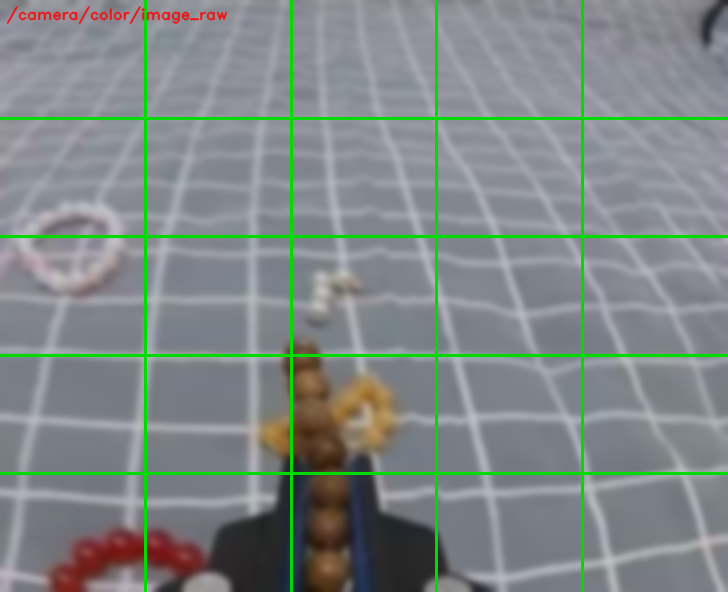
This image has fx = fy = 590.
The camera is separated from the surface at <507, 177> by 0.415 m.
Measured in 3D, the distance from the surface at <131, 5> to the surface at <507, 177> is 0.586 m.
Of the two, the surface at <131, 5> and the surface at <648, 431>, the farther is the surface at <131, 5>.
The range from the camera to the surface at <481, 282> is 0.326 m.
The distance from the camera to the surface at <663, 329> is 0.313 m.
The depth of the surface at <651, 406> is 0.275 m.
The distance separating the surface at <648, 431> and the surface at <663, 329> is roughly 0.078 m.
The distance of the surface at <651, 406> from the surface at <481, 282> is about 0.115 m.
